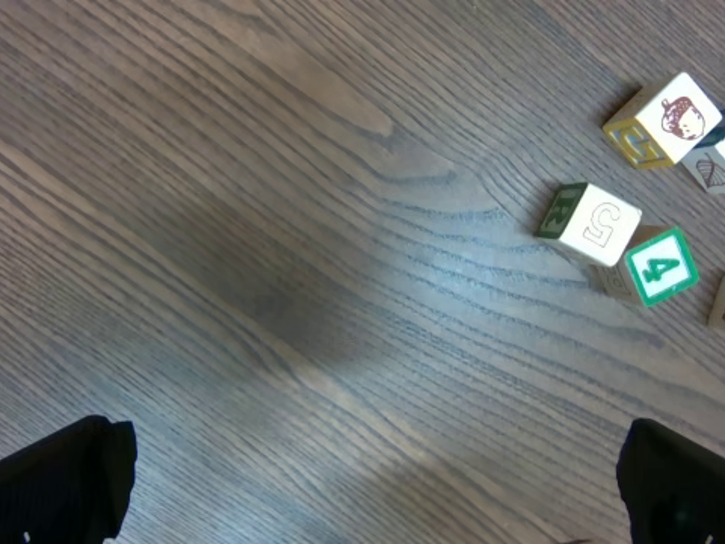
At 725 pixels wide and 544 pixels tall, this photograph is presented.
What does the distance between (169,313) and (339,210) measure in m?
0.101

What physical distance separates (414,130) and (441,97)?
2.1 cm

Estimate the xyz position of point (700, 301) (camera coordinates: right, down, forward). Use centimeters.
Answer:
(18.4, 1.6, 26.7)

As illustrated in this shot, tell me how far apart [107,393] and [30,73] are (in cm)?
16.2

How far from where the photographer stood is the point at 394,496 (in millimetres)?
267

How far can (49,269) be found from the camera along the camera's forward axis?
0.795 ft

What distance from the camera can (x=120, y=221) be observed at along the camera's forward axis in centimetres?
24.2

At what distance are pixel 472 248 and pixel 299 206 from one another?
0.091 meters

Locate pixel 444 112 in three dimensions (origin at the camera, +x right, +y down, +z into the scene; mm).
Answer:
(41, -80, 247)

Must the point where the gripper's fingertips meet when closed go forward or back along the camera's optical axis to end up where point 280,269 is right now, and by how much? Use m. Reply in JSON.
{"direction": "forward", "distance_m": 0.155}

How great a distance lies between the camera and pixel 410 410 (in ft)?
0.861

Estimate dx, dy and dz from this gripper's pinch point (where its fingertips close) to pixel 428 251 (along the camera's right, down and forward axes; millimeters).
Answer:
(36, -44, 159)

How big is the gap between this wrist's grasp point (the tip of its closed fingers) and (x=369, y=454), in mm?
180

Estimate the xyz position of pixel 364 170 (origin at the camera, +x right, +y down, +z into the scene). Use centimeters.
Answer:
(0.1, -5.1, 24.8)

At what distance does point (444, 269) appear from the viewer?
256 millimetres

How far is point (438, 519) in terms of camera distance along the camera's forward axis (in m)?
0.270

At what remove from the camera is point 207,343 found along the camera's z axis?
25.1 cm

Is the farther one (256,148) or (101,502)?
(256,148)

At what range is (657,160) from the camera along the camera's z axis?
0.234 meters

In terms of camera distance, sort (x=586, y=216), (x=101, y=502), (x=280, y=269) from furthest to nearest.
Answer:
(x=280, y=269) > (x=586, y=216) > (x=101, y=502)

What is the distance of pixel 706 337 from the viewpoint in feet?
0.884

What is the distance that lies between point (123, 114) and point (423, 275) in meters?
0.169

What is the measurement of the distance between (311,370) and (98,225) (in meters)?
0.129

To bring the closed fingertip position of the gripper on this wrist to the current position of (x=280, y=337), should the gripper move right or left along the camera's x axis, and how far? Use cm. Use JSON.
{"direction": "left", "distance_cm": 4.1}

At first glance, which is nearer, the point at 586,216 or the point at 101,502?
the point at 101,502

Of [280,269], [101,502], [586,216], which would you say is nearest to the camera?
[101,502]
